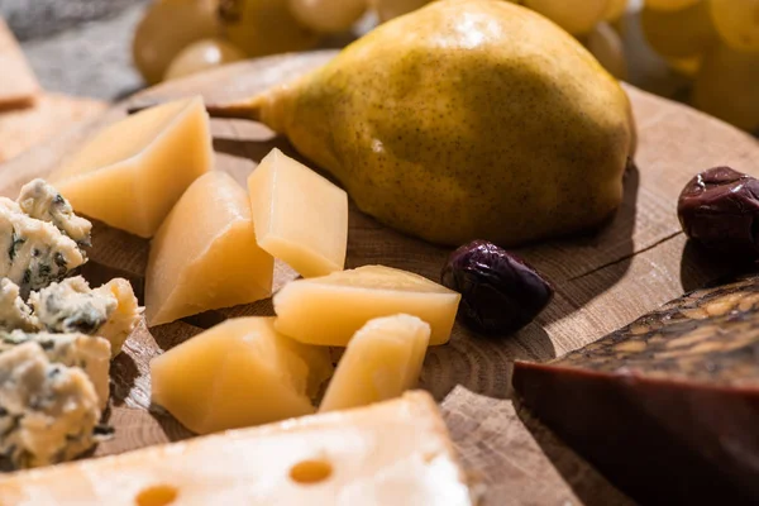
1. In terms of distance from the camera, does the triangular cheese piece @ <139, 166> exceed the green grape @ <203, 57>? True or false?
false
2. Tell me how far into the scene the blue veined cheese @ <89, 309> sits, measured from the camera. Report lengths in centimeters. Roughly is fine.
Approximately 26 cm.
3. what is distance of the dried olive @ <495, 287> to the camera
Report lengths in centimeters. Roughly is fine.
The camera is 27 cm from the dried olive @ <495, 287>.
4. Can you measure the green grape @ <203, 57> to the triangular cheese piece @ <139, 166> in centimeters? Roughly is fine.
Roughly 11 cm.
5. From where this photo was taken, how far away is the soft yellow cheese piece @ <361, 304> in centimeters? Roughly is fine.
Roughly 26 cm.
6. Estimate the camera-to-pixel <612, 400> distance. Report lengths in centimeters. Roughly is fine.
Pixel <612, 400> sits about 24 cm away.
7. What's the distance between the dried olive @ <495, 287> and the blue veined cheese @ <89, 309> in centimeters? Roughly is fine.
Looks like 8 cm.
